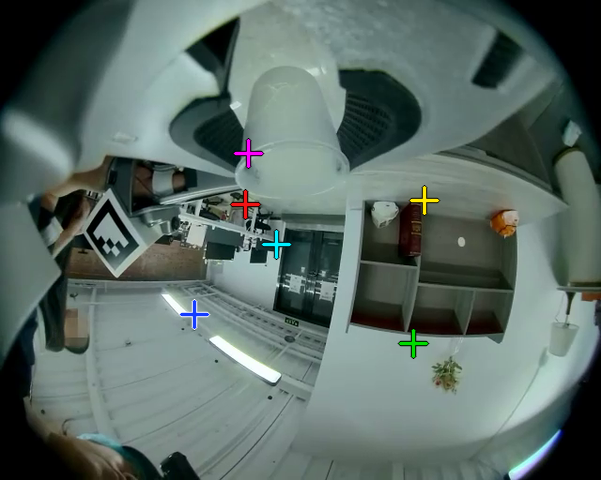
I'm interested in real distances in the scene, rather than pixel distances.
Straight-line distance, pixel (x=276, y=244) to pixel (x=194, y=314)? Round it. About 2.8 meters.
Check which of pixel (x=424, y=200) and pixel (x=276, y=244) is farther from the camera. Pixel (x=276, y=244).
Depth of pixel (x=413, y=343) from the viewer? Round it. About 0.5 meters.
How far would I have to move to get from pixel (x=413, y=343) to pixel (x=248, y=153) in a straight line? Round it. About 1.0 meters.
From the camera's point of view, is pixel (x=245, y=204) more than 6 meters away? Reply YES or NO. NO.
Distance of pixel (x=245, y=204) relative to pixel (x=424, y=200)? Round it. About 3.0 meters.
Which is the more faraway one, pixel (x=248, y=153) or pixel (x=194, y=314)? Pixel (x=194, y=314).
